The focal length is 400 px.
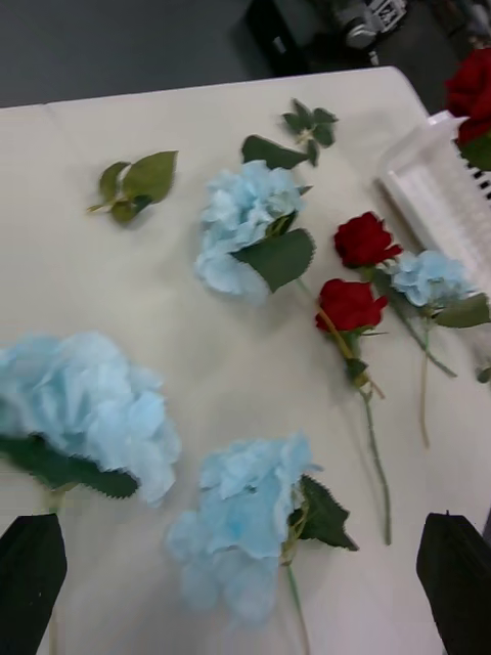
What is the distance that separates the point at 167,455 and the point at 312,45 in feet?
7.568

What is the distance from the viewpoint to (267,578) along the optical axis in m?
0.276

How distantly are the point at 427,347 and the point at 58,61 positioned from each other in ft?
5.028

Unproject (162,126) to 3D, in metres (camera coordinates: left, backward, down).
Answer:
(0.094, -0.464, -0.235)

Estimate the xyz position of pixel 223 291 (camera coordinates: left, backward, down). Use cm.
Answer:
(2.1, -41.9, -3.8)

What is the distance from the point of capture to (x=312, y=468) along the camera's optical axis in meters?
0.388

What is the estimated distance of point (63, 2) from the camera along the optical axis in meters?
1.471

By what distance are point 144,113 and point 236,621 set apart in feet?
1.706

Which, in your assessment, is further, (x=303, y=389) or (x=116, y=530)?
(x=303, y=389)

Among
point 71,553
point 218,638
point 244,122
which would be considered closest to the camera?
point 71,553

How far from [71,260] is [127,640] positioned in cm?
30.2

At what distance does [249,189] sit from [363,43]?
2.217 meters

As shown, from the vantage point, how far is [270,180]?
1.367 ft

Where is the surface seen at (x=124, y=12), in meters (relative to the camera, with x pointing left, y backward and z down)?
(0.489, -1.629, -1.296)

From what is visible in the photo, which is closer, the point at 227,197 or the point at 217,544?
the point at 217,544

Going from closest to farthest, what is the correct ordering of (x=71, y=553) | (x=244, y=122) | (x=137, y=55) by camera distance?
(x=71, y=553)
(x=244, y=122)
(x=137, y=55)

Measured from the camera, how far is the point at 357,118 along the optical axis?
0.742 m

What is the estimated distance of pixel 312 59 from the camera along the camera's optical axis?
1966mm

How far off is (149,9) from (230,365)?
1971 mm

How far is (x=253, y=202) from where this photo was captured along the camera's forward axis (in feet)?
1.290

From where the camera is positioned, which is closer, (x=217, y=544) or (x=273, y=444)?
(x=217, y=544)

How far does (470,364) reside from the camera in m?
0.686

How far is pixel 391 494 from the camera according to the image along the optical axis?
48.2cm
